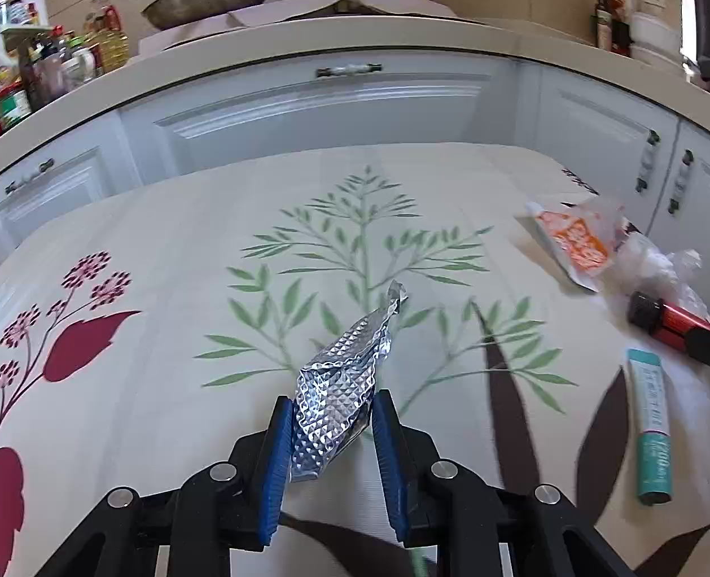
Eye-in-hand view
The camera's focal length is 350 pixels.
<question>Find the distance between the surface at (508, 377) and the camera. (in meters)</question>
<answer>About 0.14 m.</answer>
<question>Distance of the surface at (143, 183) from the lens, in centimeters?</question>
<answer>About 51 cm.</answer>
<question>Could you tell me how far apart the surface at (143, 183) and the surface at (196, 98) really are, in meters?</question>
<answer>About 0.18 m.</answer>
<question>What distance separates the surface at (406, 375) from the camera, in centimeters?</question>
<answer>About 15 cm.</answer>
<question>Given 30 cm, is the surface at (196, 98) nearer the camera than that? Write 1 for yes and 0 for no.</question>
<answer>0</answer>
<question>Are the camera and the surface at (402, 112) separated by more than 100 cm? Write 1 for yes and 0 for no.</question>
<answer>0</answer>
